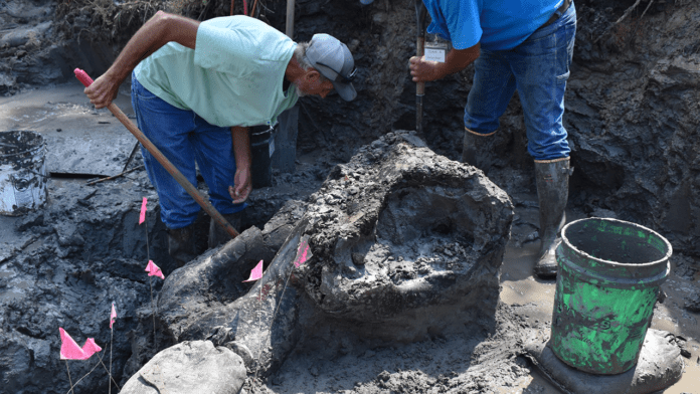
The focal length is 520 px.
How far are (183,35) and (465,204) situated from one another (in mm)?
1620

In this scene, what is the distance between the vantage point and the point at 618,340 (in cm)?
198

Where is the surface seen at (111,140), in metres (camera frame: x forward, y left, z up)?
(4.62, 2.11, 0.50)

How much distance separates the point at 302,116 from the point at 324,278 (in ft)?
9.67

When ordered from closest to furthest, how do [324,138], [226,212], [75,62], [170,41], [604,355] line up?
[604,355] → [170,41] → [226,212] → [324,138] → [75,62]

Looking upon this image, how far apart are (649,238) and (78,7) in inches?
231

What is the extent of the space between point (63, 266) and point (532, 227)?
3.03 m

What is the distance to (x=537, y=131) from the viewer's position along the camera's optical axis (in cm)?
281

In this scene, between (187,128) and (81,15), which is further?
(81,15)

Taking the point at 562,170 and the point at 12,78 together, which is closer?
the point at 562,170

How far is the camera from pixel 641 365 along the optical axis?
2.08 m

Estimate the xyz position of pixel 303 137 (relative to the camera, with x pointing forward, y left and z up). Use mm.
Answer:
(4934, 441, 564)

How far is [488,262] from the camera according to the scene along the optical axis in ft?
7.94

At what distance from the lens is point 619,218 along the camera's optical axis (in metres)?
3.46

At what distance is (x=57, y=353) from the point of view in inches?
110

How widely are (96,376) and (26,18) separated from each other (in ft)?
17.6

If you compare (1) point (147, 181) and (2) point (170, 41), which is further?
(1) point (147, 181)

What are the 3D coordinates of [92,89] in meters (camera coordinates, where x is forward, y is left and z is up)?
(2.69, 1.33, 0.55)

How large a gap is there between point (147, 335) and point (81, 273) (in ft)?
3.19

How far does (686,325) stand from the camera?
8.38ft

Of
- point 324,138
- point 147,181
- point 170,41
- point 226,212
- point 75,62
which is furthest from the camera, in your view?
point 75,62

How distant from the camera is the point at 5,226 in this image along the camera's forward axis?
344 centimetres

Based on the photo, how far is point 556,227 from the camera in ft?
9.68
